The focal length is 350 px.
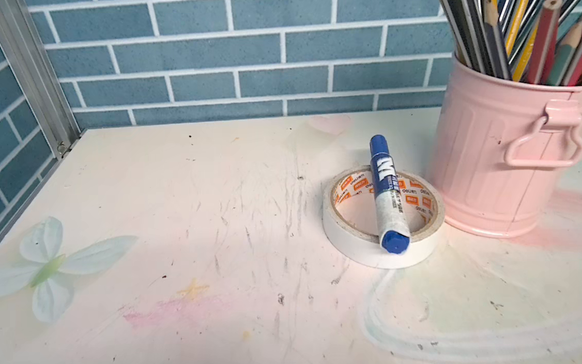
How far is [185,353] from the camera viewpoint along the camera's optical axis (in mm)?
219

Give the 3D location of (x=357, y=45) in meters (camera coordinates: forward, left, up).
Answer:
(0.439, -0.080, 0.157)

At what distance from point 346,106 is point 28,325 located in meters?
0.41

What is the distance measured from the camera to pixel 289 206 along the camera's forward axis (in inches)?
12.68

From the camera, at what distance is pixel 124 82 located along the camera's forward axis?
1.476ft

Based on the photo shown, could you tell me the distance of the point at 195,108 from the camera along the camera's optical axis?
0.47 metres

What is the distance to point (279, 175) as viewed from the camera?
0.36 m

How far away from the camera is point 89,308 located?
0.25 metres

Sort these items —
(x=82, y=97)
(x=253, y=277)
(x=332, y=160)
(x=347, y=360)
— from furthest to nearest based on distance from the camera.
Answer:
1. (x=82, y=97)
2. (x=332, y=160)
3. (x=253, y=277)
4. (x=347, y=360)

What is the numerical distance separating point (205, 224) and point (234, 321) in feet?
0.32

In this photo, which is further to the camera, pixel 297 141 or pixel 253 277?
pixel 297 141

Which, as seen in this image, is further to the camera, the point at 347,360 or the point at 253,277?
the point at 253,277

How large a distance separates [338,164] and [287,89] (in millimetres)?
150

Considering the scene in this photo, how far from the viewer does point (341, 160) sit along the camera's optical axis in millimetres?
372

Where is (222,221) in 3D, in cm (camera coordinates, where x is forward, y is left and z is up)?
(30.9, 6.3, -3.4)

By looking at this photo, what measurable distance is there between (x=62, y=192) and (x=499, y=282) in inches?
16.17

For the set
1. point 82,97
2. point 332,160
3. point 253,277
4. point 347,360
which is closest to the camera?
point 347,360

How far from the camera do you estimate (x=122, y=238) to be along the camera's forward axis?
0.30 meters

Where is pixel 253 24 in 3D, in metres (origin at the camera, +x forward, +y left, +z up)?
(0.417, 0.048, 0.176)

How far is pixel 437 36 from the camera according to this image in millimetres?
441

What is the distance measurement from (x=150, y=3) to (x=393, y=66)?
307 millimetres

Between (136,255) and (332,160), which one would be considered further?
(332,160)

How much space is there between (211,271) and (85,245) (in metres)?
0.12
